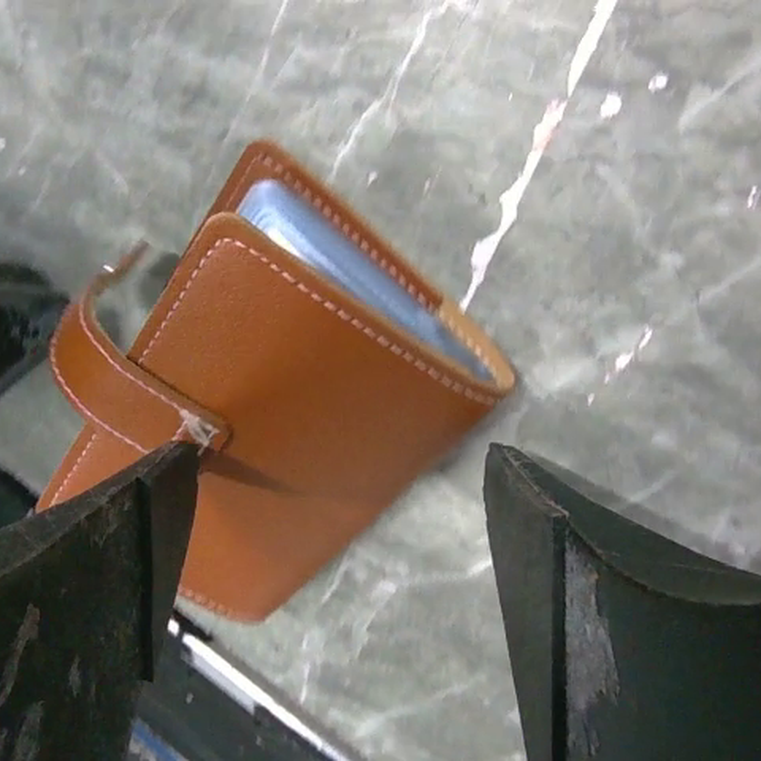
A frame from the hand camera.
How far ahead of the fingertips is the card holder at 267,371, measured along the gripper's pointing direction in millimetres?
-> 13 millimeters
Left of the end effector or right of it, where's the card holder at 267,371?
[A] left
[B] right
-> [A] left
